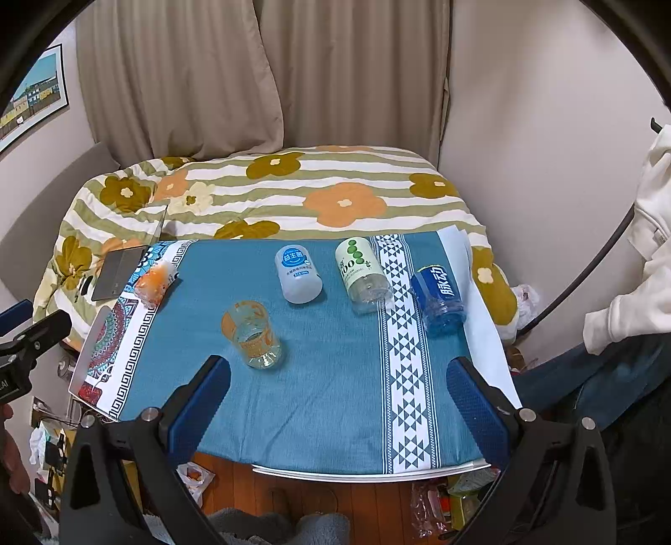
Query: If this photo were rotated 90 degrees clockwise, would the blue-labelled bottle at (439,299) be above or below the white probiotic bottle at (299,278)?
Result: below
Query: Seen from the camera, does reaching the white probiotic bottle at (299,278) from its right put the hand between the blue-labelled bottle at (439,299) and the white probiotic bottle at (299,278)?
Result: yes
